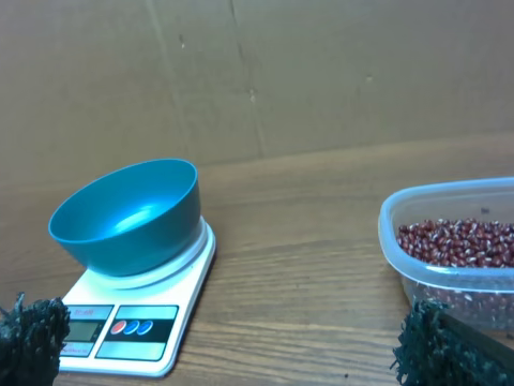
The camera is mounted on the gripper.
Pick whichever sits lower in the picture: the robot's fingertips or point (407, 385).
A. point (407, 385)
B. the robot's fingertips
A
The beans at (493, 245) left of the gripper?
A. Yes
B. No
B
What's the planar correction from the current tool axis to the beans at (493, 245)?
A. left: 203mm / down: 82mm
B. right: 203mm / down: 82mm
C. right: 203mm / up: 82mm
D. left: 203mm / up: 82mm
B
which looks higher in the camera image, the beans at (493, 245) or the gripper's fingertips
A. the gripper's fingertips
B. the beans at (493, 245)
B
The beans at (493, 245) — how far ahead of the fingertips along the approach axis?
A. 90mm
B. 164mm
B
